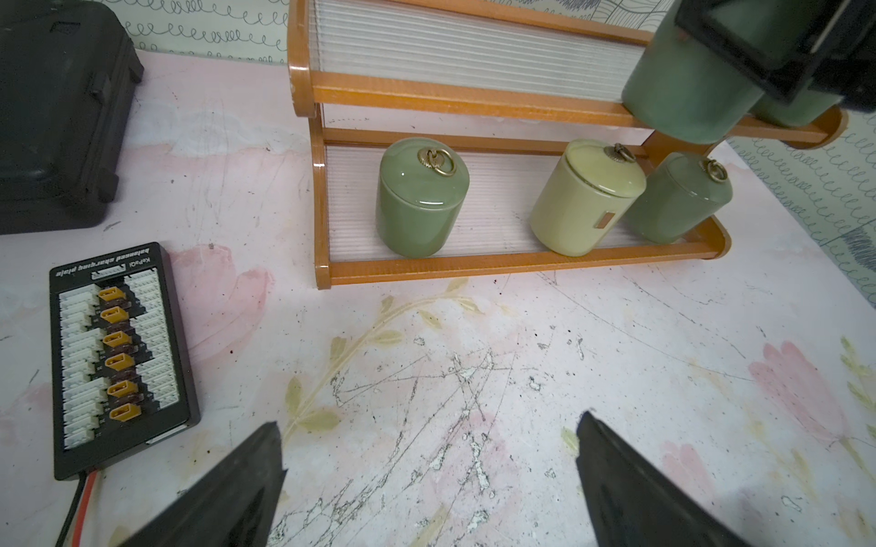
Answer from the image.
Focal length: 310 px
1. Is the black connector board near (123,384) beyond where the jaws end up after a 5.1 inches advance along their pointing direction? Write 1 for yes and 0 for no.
0
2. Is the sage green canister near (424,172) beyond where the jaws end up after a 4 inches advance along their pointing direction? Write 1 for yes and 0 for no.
1
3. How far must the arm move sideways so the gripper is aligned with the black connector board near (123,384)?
203 millimeters to the left or so.
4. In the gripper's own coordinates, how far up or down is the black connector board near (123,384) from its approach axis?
Move 69 millimeters down.
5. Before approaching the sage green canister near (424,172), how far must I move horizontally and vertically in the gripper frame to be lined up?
Go 6 millimeters to the left and 42 millimeters up.
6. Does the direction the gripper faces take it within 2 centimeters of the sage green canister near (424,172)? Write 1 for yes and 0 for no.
0
